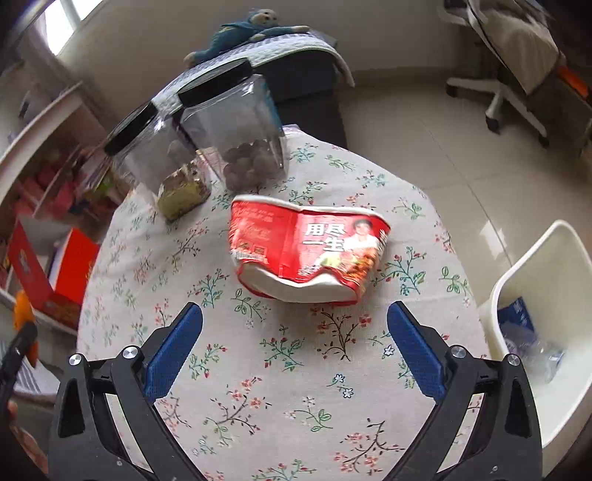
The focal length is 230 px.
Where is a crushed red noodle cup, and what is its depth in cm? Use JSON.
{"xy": [309, 249], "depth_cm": 16.9}
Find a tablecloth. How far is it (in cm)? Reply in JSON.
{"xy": [281, 370], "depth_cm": 17.3}
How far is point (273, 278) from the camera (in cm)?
15.6
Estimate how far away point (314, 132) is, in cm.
54.5
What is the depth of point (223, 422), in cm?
15.5
